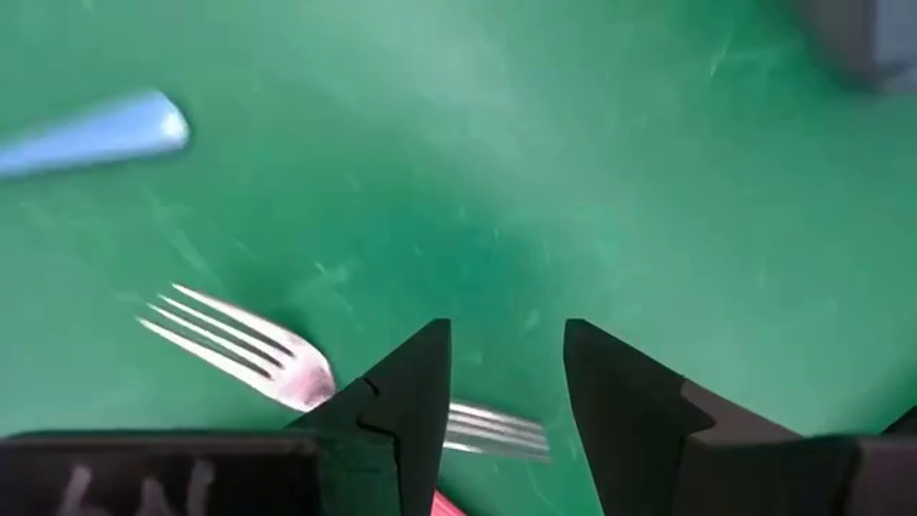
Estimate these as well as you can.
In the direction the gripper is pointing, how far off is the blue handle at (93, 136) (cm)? The approach-axis offset between the TCP and the blue handle at (93, 136) is 7.0 cm.
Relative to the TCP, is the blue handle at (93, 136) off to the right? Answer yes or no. No.
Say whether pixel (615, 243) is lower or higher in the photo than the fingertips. Pixel (615, 243) is higher in the photo.
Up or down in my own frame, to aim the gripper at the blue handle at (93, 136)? For pointing at the blue handle at (93, 136), the required vertical shift in the end effector's frame is up.
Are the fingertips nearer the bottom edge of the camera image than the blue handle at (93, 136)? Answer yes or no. Yes.
